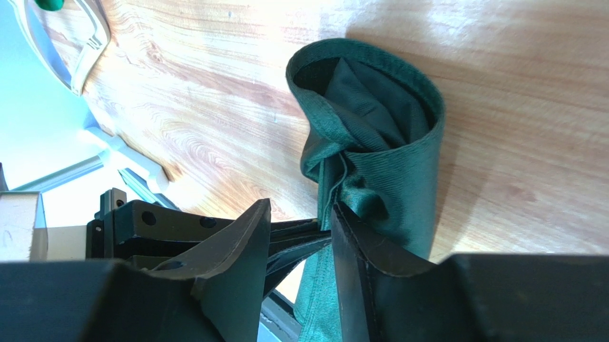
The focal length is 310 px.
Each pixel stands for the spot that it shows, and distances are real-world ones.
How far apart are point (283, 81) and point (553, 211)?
0.435ft

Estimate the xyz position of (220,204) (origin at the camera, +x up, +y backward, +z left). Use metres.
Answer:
(-0.039, -0.355, 0.093)

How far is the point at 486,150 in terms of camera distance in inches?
4.42

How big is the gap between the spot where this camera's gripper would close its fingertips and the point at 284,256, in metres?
0.053

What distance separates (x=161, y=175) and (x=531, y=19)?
44.9 cm

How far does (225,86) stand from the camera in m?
0.213

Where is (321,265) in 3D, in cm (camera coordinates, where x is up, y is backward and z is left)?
(-6.6, -21.2, -1.4)

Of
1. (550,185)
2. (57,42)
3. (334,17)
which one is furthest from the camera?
(57,42)

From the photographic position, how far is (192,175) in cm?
37.0

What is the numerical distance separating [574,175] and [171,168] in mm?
415

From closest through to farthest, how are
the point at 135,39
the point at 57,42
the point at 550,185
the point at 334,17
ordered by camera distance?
the point at 550,185 < the point at 334,17 < the point at 135,39 < the point at 57,42

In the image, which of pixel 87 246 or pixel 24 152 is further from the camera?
pixel 24 152

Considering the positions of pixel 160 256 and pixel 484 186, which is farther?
pixel 160 256

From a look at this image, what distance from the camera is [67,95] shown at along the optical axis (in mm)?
612

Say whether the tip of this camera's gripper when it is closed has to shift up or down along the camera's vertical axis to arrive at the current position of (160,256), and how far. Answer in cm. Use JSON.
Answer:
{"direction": "down", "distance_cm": 2.6}

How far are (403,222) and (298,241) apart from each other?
0.075m

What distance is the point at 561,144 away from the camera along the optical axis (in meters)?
0.095

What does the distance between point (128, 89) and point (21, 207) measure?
304mm

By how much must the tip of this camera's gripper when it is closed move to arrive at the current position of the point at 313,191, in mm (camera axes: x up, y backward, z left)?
(3, -57, -9)

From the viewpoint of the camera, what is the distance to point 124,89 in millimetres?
378

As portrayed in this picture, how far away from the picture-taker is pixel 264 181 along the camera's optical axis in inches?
9.78

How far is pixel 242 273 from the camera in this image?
8.0 cm

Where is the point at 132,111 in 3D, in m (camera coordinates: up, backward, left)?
(0.078, -0.405, 0.224)

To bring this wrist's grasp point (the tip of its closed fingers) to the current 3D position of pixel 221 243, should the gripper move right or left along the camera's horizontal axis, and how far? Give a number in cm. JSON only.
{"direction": "left", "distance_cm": 2.3}

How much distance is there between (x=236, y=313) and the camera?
7.3 cm

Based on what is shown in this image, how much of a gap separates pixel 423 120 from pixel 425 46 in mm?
27

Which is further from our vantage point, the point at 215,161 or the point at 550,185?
the point at 215,161
